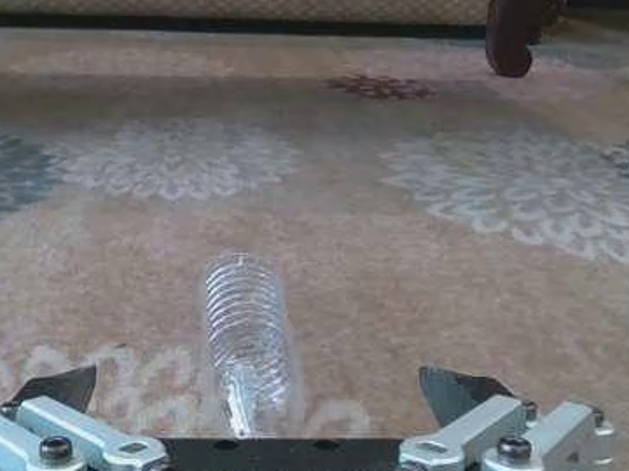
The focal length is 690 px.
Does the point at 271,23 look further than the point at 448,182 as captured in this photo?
Yes

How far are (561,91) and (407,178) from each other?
26.65 inches

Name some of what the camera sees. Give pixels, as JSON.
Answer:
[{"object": "tube", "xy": [250, 332]}]

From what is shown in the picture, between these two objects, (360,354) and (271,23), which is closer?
(360,354)

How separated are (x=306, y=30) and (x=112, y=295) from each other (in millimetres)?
1455

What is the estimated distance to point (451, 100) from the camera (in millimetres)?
1265

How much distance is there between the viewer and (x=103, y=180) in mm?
789

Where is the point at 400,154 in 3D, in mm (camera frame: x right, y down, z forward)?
(115, -111, 954)

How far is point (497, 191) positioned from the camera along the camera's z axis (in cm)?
85.9

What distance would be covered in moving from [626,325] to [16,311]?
0.49 meters

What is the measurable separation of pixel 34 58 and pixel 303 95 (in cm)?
61.4

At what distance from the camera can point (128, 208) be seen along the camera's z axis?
720 millimetres

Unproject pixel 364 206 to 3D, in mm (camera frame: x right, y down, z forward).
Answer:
(54, -32, 779)

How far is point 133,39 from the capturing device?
1661 millimetres

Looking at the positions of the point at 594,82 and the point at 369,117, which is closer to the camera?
the point at 369,117

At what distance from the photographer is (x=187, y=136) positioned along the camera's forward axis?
96.1cm

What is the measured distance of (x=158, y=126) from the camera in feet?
3.27

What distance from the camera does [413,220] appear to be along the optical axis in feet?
2.47
